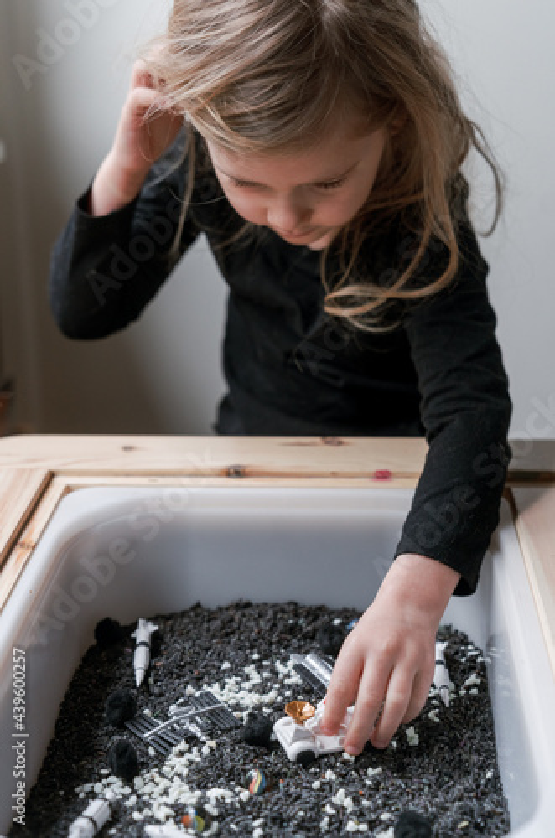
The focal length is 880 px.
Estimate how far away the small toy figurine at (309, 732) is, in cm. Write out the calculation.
Edges: (273, 731), (354, 711)
Actual span ≈ 6.1 cm
Apparent span = √((354 − 273)² + (731 − 711)²) = 83 px
Depth = focal length × actual span / apparent span = 880 × 6.1 / 83 = 64.7 cm
